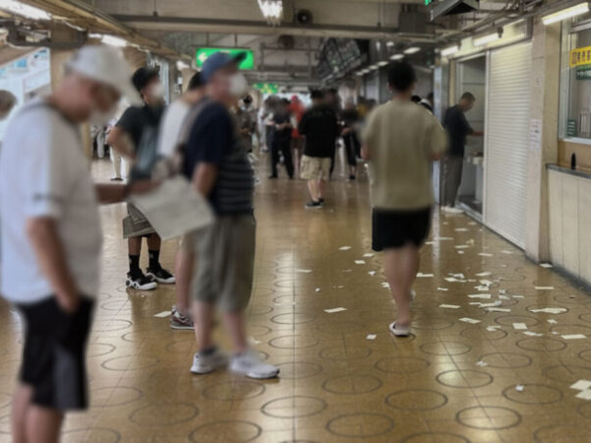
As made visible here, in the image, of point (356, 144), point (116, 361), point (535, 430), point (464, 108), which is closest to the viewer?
point (535, 430)

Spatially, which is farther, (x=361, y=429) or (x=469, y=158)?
(x=469, y=158)

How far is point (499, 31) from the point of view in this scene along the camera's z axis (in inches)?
341

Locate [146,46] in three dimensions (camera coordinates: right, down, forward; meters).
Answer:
(-2.81, -3.29, 14.19)

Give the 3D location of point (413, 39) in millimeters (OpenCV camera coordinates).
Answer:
(1845, -2851, 11953)

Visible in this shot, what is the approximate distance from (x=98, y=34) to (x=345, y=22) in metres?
4.16

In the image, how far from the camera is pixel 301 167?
1216 cm

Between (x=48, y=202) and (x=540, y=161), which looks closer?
(x=48, y=202)

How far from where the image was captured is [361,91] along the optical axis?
24.7 metres

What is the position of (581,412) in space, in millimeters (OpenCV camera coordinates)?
(1448, 970, 3881)

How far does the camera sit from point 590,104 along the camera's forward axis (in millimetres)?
6836

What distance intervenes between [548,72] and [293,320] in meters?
3.75

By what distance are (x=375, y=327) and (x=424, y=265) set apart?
2308 mm

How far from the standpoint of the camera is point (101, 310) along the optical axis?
5867 mm

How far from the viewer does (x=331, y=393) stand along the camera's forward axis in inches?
165

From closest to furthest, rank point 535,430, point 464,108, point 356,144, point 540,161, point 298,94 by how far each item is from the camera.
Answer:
point 535,430, point 540,161, point 464,108, point 356,144, point 298,94

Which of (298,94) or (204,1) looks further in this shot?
(298,94)

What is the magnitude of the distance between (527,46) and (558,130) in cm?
133

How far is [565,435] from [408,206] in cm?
149

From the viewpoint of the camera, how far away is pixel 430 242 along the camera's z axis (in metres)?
8.84

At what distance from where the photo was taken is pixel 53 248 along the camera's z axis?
7.59 feet

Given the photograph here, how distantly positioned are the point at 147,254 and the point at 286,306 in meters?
2.76

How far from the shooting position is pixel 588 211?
6.53 meters
